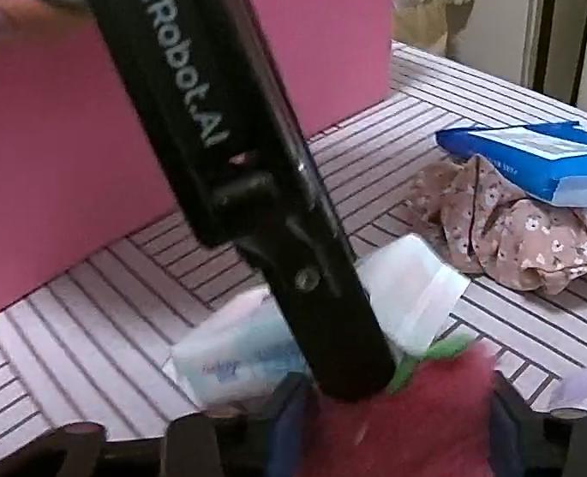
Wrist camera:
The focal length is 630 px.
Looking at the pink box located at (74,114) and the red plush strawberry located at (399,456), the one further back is the pink box.
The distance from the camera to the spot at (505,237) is 23 cm.
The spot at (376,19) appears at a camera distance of 34 cm.
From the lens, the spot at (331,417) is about 14 cm away.
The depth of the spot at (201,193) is 9 cm.
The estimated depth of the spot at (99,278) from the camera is 26 cm.
